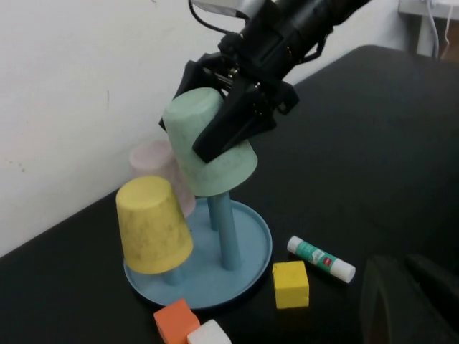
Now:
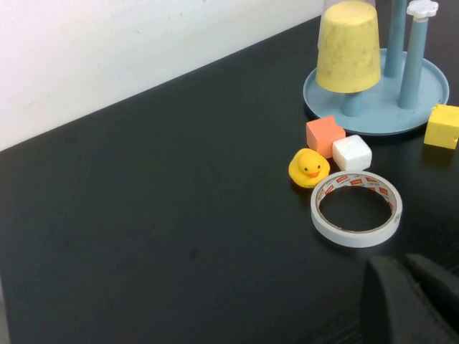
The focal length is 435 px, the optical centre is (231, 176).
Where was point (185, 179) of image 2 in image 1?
out of view
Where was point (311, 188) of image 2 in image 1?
out of view
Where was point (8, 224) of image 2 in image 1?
out of view
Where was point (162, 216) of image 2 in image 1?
out of view
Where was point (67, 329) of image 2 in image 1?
out of view
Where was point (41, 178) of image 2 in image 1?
out of view
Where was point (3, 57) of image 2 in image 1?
out of view
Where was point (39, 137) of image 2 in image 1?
out of view
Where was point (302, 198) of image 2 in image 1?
out of view
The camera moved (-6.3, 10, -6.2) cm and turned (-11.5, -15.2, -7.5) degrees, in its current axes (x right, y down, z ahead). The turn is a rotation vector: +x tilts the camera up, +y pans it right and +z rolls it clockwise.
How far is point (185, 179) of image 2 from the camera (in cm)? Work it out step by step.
Same point in image 1: out of view, so can't triangulate
Depth by eye ≈ 54.4 cm
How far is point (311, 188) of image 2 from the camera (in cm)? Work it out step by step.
Same point in image 1: out of view, so can't triangulate
Depth by eye ≈ 50.7 cm
